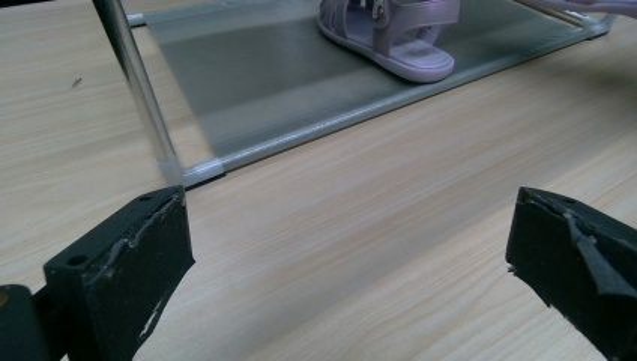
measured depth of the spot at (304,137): 23 centimeters
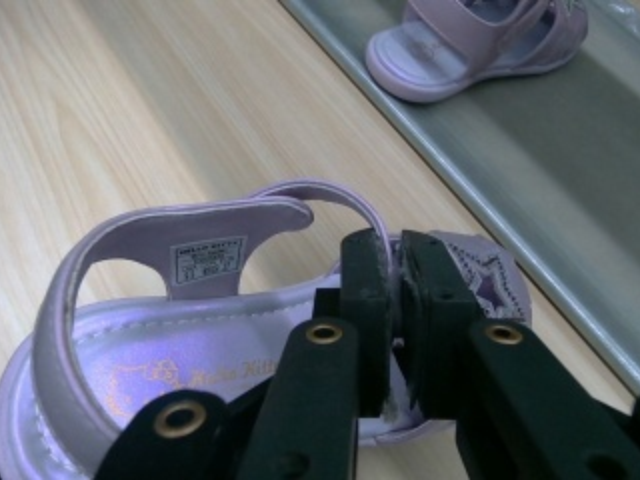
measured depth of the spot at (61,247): 19 centimeters
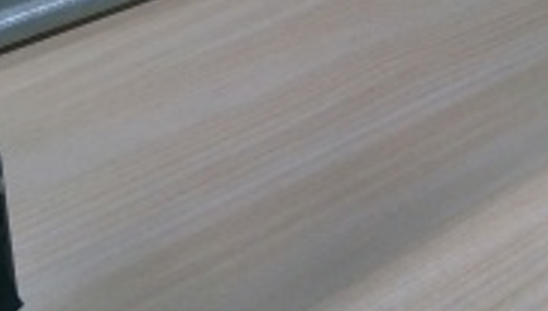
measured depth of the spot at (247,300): 15 centimeters
